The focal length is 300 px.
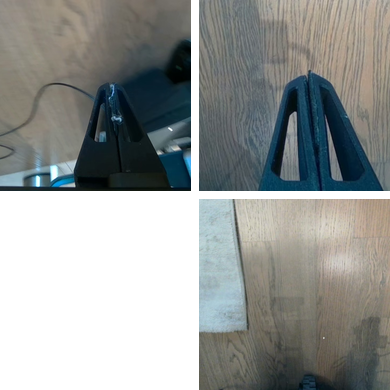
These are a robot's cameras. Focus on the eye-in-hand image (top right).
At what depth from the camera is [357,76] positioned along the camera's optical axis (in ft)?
1.423

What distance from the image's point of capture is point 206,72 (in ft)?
1.397

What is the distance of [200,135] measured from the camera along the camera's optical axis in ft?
1.536

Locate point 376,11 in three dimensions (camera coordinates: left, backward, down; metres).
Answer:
(-0.105, -0.399, -0.112)

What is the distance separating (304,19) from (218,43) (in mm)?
120

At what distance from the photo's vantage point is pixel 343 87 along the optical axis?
440mm

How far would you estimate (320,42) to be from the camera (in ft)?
1.357

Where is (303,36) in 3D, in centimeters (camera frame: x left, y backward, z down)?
(-1.0, -41.0, -8.1)

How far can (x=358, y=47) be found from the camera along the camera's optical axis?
1.369 feet

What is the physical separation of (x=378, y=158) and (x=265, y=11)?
0.288 metres

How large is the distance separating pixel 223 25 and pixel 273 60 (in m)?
0.083

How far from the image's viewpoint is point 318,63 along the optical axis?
1.398 ft

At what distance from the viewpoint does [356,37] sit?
1.351 feet

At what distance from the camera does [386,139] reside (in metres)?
0.475

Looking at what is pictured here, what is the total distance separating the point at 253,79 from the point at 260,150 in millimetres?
122

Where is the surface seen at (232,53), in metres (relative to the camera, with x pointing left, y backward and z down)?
(0.087, -0.416, -0.060)

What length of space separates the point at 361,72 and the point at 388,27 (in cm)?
7.0
